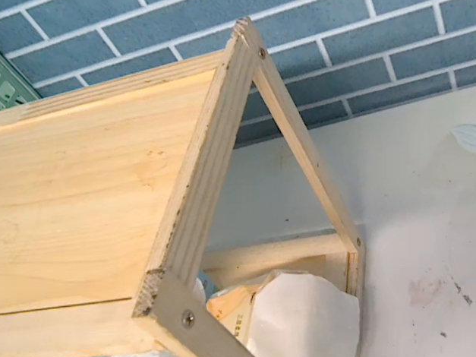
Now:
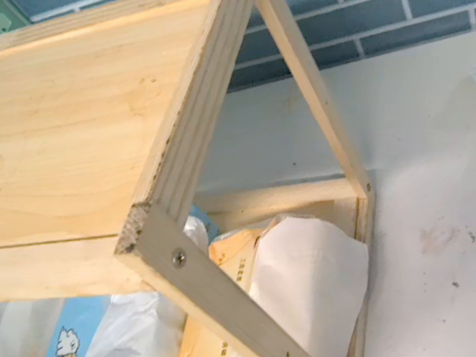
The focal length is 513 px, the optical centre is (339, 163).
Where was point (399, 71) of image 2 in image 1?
[385, 130]
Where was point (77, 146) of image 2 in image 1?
[89, 214]
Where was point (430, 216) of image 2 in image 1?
[418, 269]
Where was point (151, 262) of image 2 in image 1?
[164, 323]
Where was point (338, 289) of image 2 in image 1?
[332, 342]
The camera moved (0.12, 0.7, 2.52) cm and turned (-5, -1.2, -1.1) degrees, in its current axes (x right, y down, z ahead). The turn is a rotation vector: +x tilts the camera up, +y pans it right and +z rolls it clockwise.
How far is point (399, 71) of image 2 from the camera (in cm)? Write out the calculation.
Same point in image 1: (385, 130)
Lens distortion: small, but non-square pixels can throw off triangulation
Depth ≈ 52.7 cm
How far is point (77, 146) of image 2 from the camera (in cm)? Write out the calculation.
Same point in image 1: (89, 214)
Lens distortion: small
Corrected for the turn = (89, 214) rotated by (5, 1.2, 1.1) degrees = (103, 164)
Parallax in x = 103 - 77 = 26 px
Pixels from centre = 103 - 339 = -236 px
Depth = (focal length × move right - pixels from centre × move ahead) / parallax = (513 × 0.12 - (-236) × 2.52) / 26 = (61.56 - (-594.72)) / 26 = 656.28 / 26 = 25.2 cm
